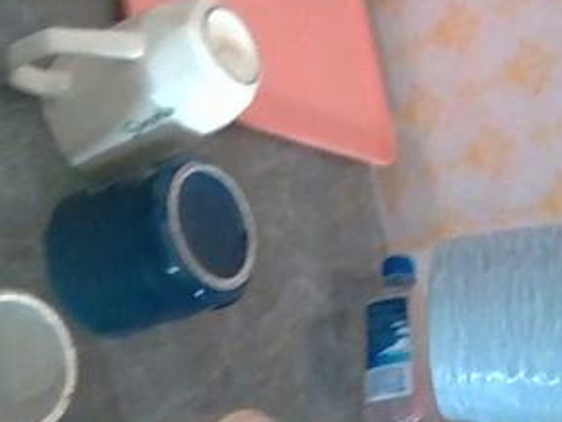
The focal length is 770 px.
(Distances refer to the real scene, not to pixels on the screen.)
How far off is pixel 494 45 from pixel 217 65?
0.499 metres

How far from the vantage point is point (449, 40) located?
0.847m

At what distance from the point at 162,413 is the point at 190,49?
0.213 meters

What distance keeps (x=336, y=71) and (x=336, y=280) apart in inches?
8.84

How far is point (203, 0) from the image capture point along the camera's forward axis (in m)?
0.416

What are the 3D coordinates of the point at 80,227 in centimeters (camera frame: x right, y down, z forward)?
(-10.6, 0.9, 40.6)

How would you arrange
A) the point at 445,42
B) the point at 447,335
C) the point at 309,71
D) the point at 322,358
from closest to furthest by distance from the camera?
the point at 447,335, the point at 322,358, the point at 309,71, the point at 445,42

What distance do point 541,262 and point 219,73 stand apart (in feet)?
0.613

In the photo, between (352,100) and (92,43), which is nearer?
(92,43)

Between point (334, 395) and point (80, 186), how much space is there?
28.0 cm

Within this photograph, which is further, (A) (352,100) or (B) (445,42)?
(B) (445,42)

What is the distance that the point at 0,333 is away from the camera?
0.266 meters

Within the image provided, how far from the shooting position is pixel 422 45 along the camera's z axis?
0.865 metres

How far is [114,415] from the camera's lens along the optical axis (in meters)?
0.425

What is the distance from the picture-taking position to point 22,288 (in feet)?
1.309

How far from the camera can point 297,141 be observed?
68.1 centimetres

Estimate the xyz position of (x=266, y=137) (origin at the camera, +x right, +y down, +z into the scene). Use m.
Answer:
(-0.012, -0.060, 0.639)

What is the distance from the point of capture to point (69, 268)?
0.408 meters

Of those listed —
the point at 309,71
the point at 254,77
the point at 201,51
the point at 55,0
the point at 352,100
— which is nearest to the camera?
the point at 201,51

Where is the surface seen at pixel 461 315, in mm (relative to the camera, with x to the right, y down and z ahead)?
(81, 47, 343)

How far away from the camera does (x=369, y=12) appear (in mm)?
903

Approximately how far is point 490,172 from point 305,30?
24.7 cm

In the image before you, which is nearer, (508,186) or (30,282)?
(30,282)
